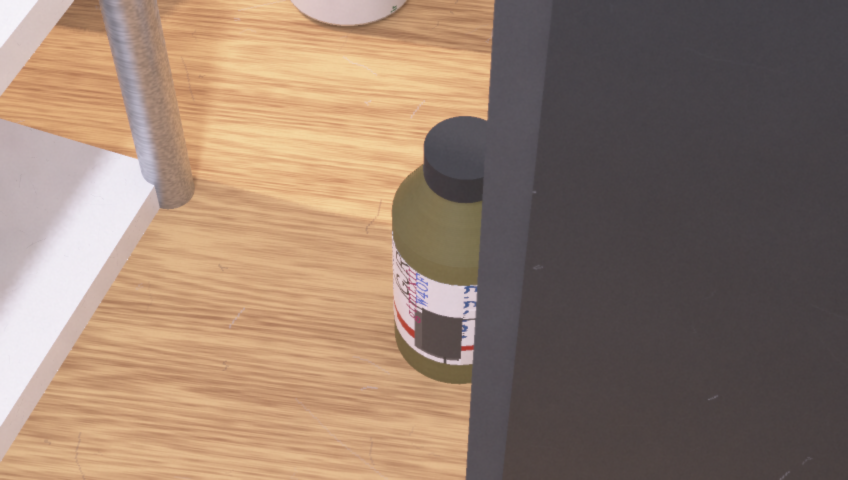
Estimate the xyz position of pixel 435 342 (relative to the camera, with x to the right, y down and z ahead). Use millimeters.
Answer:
(5, 40, 536)

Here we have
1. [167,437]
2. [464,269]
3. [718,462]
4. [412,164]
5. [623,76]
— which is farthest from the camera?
[412,164]

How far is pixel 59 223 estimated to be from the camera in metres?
0.588

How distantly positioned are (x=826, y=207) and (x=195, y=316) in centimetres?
38.1

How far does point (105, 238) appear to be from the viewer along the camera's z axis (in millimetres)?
583

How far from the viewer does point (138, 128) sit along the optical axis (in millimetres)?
572

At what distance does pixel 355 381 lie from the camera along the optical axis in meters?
0.559

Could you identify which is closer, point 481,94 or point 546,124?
point 546,124

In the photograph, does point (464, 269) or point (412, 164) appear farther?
point (412, 164)

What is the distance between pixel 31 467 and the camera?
0.534 metres

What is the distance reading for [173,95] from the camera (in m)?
0.567

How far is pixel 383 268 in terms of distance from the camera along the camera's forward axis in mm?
594

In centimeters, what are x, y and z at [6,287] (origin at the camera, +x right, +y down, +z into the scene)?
(-17.4, 2.0, 56.7)

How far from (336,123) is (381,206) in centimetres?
5.5

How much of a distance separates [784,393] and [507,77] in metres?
0.105

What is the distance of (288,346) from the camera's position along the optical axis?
56.9 cm

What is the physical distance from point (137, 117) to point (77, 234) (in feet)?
0.196

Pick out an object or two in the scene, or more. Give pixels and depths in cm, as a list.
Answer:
- bottle (440, 251): 49.3 cm
